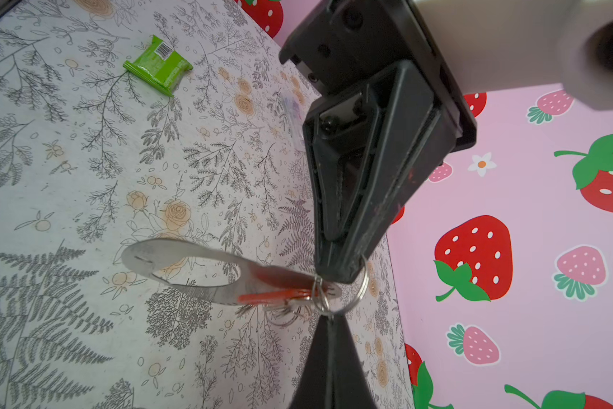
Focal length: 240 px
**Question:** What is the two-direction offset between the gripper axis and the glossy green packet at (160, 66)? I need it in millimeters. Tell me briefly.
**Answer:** Shift 214 mm to the left and 81 mm up.

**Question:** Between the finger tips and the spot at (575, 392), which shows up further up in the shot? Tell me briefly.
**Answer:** In the shot, the finger tips appear further up.

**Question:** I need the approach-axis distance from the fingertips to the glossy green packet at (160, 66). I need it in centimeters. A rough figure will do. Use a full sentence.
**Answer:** The forward offset of the glossy green packet at (160, 66) from the gripper's fingertips along the gripper's axis is 28 cm.

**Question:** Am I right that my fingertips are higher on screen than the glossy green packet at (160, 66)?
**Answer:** No.

